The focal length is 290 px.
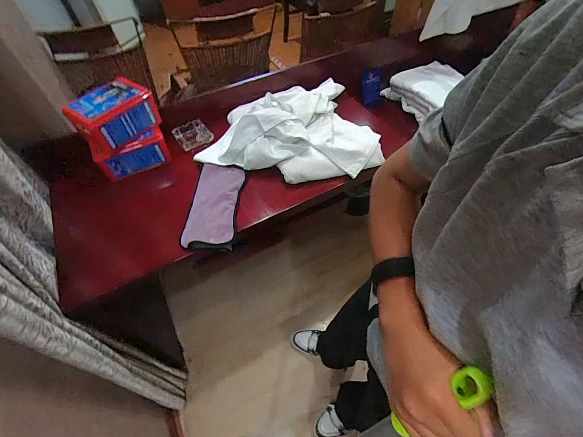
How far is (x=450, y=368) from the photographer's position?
271 mm

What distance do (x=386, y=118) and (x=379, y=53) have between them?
273mm

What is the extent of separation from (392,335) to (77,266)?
114.0 centimetres

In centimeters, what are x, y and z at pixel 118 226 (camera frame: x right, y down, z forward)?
(-61.9, 3.0, 104.9)

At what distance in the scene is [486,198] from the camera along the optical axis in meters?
0.234

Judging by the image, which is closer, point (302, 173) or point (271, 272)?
point (302, 173)

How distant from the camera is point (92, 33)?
1.184 meters

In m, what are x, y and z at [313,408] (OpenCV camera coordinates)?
(0.087, 0.734, 1.123)

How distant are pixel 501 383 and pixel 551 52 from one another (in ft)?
0.768

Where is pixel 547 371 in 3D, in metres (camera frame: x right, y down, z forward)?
(0.157, 0.094, 0.176)

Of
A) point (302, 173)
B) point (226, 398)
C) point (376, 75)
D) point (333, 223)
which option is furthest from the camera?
point (333, 223)

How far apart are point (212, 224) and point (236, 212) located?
0.249 ft

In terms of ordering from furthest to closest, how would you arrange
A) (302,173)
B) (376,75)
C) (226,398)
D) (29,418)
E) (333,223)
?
(333,223) → (376,75) → (226,398) → (302,173) → (29,418)

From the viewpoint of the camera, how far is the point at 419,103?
1.277 m

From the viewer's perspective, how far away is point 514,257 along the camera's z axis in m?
0.214

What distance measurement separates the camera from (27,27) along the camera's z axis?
3.655 feet

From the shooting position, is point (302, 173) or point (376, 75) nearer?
point (302, 173)

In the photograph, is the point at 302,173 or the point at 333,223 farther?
the point at 333,223

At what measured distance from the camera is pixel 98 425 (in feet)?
2.412

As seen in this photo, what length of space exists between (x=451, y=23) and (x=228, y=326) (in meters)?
1.555

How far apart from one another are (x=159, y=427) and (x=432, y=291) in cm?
114.9

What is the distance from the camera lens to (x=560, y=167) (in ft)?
0.493

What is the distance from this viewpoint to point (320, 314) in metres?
1.404
